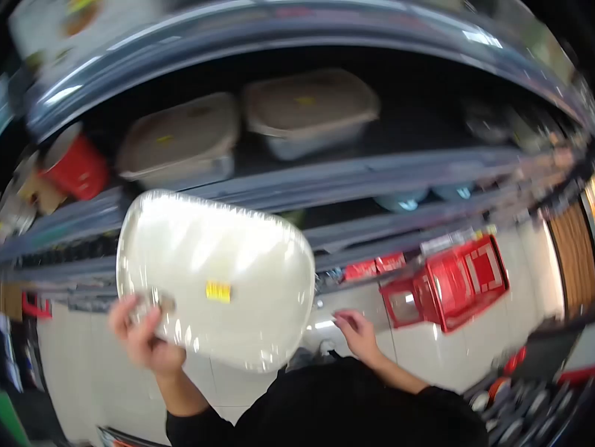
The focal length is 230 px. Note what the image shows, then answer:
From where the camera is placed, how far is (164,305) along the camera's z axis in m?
0.175

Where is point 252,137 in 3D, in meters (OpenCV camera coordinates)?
(-0.060, -0.114, 0.287)

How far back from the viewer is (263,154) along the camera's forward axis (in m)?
0.314

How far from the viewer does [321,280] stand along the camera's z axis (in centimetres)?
104.0

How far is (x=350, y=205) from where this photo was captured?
0.530 metres

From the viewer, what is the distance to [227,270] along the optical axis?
0.565 feet

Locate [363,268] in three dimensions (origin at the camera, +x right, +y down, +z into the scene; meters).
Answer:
(0.340, 0.232, 1.135)

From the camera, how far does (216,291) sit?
0.174m

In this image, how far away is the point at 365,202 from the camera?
0.533 m

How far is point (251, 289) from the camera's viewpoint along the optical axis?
17.2 cm

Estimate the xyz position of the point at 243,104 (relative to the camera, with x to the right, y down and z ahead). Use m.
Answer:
(-0.072, -0.161, 0.276)

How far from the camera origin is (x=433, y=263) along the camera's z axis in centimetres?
98.6

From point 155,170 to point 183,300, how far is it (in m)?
0.175
